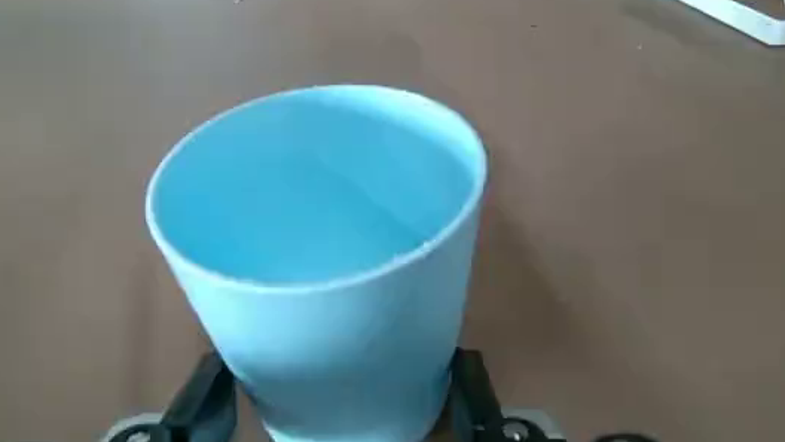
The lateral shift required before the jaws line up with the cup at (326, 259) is 0.008 m to the left.
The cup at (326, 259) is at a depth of 0.180 m.
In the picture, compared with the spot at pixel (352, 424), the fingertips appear higher.
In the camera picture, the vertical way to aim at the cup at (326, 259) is up.
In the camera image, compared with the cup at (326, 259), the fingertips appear lower.
